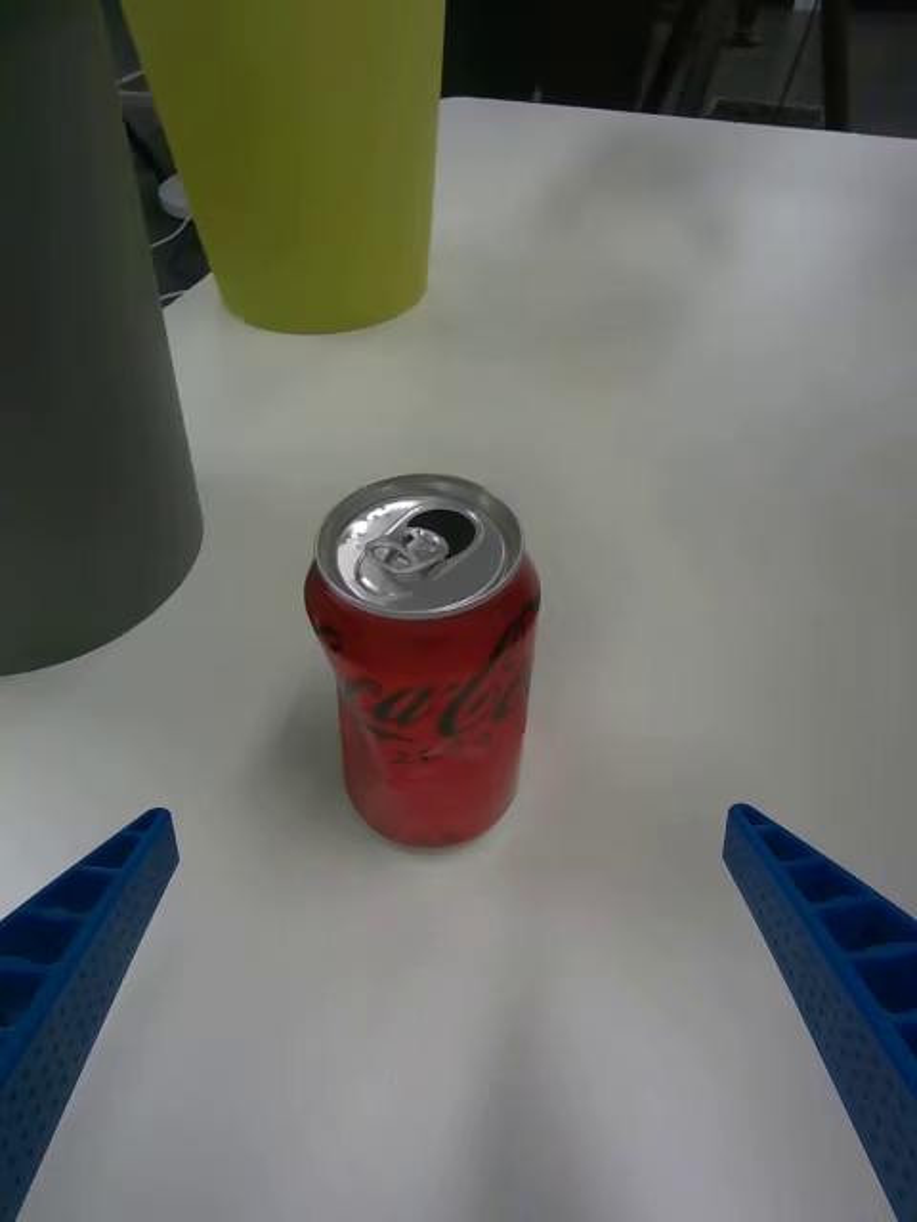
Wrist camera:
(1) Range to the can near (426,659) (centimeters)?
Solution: 18.6 cm
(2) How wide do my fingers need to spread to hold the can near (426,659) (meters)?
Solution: 0.055 m
